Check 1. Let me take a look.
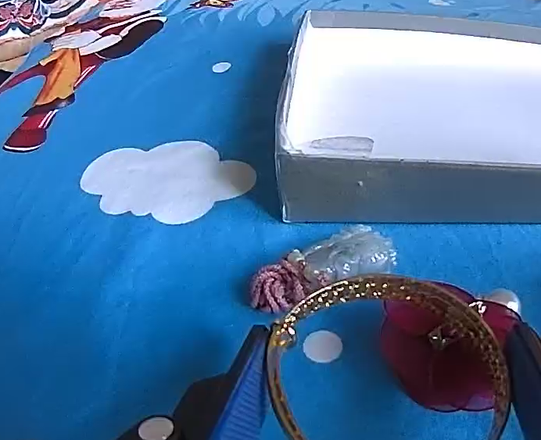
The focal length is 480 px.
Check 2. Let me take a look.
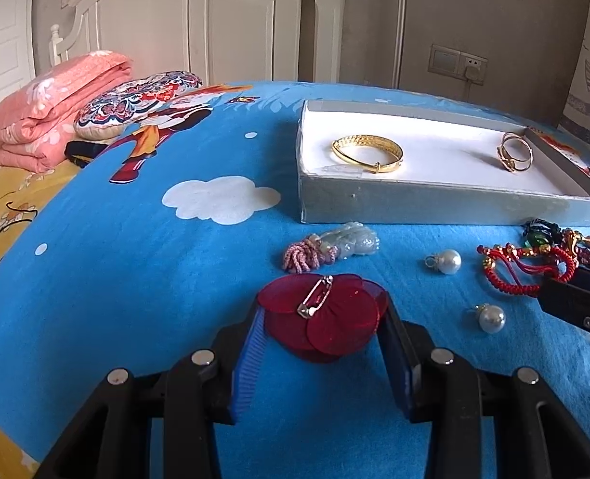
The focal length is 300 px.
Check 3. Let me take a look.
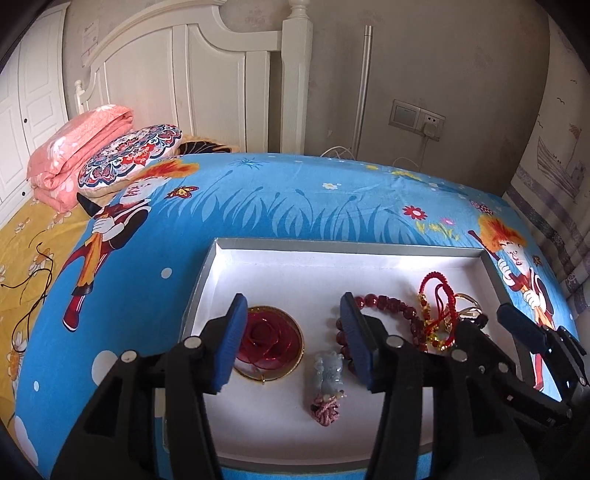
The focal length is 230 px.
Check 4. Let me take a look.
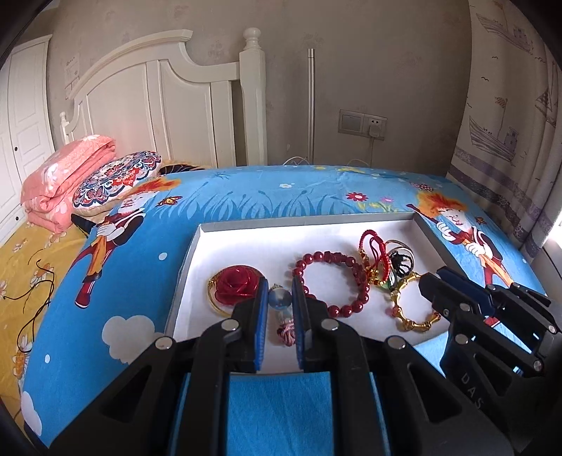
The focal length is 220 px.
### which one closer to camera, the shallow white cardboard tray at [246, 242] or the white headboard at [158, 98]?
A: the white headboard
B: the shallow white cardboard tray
B

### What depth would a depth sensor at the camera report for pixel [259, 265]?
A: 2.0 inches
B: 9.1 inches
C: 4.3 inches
B

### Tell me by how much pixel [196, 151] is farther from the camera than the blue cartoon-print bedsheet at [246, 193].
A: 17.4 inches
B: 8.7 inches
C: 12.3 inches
A

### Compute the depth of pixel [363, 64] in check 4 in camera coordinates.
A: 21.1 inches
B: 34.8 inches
A

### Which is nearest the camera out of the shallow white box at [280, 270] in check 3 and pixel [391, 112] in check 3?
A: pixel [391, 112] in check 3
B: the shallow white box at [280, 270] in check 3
B

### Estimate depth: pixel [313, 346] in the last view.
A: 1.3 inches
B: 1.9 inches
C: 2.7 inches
C

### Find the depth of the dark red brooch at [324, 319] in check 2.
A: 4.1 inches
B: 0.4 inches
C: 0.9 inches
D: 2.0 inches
A

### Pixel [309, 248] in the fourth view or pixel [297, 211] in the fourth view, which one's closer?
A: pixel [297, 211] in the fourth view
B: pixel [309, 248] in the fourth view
B

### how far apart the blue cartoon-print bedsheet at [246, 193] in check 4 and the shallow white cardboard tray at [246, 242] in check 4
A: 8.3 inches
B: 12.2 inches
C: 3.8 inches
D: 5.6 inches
D

